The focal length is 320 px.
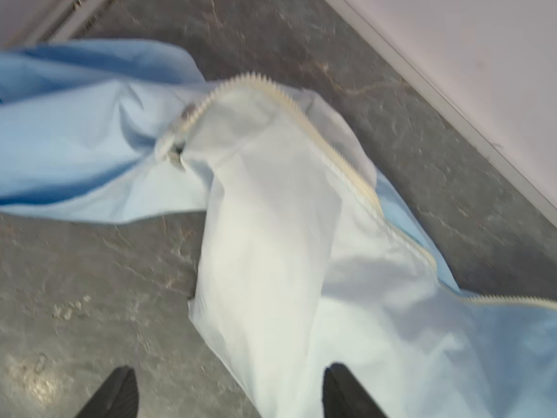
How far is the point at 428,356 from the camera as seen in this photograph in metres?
0.29

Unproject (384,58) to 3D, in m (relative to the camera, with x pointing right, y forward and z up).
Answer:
(0.122, 0.411, 0.169)

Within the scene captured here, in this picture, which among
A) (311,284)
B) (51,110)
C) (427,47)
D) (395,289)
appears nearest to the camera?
(51,110)

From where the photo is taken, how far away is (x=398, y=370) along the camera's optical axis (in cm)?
28.4

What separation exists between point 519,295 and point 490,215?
100mm

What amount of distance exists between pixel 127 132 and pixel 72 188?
2.48 inches

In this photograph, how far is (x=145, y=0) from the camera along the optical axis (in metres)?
0.32

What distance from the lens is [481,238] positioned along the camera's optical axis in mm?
444

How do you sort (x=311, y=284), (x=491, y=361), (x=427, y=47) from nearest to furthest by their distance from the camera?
(x=311, y=284)
(x=491, y=361)
(x=427, y=47)

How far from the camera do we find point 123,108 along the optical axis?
212mm

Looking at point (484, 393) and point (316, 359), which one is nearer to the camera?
point (316, 359)

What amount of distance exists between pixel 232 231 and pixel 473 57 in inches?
13.23

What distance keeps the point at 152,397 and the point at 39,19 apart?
0.39 metres

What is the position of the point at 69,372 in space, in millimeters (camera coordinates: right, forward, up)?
(-201, 280, -147)

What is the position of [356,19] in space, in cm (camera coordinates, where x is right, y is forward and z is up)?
(8.8, 40.2, 21.2)

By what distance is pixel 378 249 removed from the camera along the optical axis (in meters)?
0.30

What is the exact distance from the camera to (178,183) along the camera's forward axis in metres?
0.25

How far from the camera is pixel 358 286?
0.28 metres

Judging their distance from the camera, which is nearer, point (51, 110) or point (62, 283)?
point (51, 110)

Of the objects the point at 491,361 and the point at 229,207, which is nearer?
the point at 229,207

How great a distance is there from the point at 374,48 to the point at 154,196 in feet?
1.03

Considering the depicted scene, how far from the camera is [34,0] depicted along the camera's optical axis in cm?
29.8

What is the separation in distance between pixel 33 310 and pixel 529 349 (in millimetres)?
482
